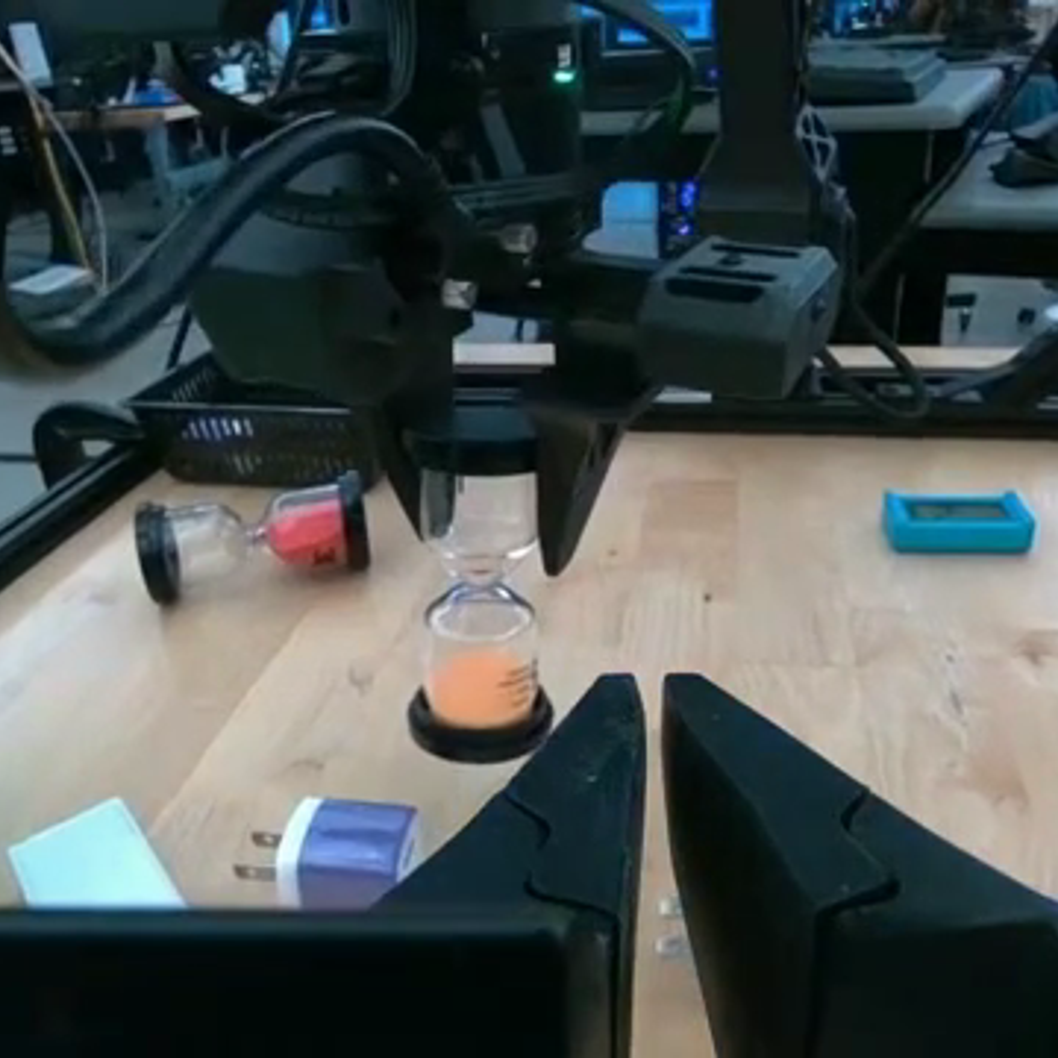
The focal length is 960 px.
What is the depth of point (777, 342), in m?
0.192
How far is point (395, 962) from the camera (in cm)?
3.5
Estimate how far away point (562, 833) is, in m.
0.068
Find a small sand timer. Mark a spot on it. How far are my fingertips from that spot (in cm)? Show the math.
Where the fingertips would meet: at (642, 705), depth: about 11.0 cm
Small sand timer: at (477, 709), depth: about 29.2 cm
Forward = object depth - fingertip depth = 29.2 - 11.0 = 18.2 cm
Right of the fingertips: about -3.4 cm
Down from the fingertips: about 3.3 cm
Distance = sqrt(forward^2 + right^2 + down^2) = sqrt(18.2^2 + (-3.4)^2 + 3.3^2) = 18.8 cm
